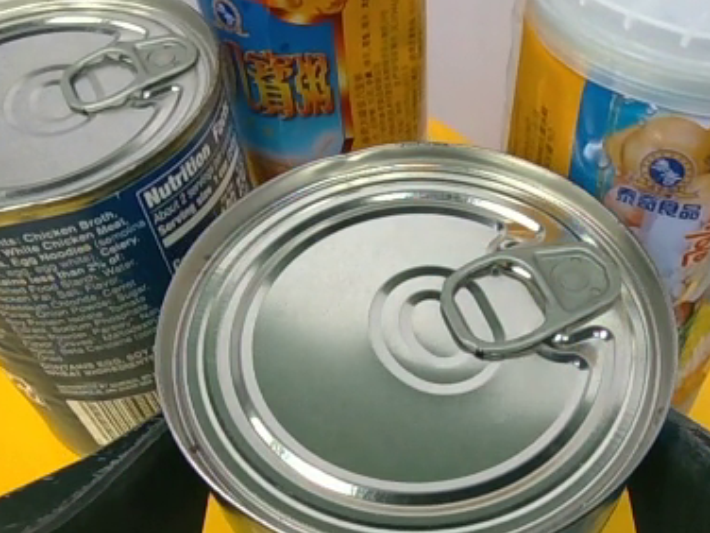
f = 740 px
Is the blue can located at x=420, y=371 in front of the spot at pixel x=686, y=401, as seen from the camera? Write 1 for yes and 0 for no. 1
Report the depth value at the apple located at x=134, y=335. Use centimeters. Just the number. Not in view
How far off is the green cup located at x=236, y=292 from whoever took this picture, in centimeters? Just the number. Green cup not visible
